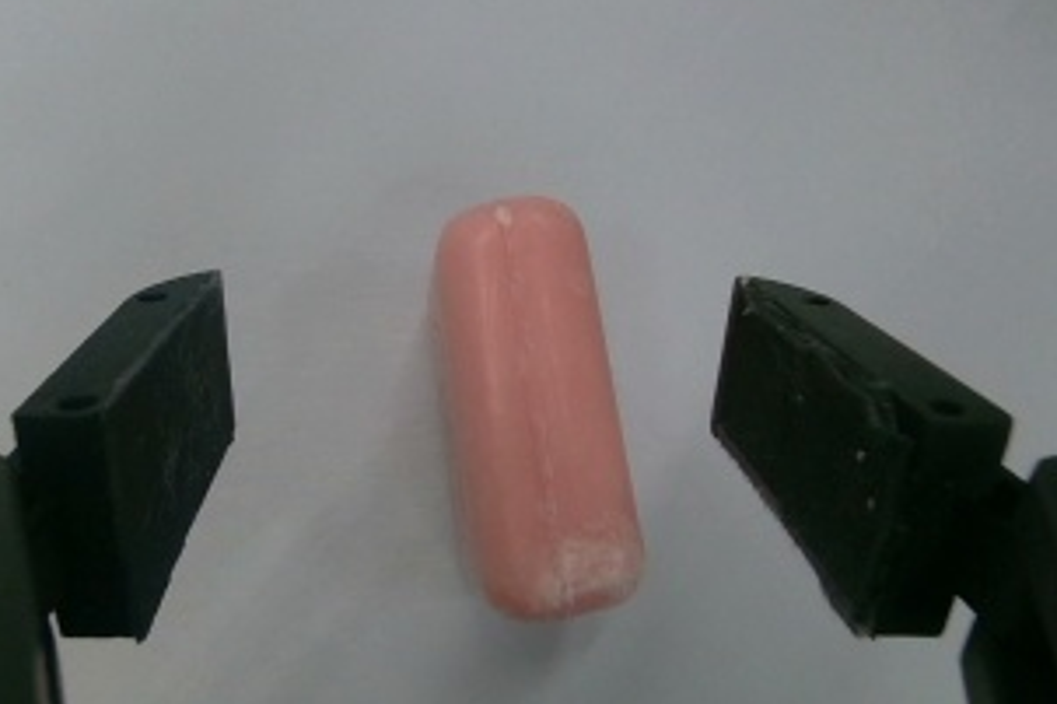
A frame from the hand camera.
the pink bar measured width	3 cm
length (the pink bar)	7 cm
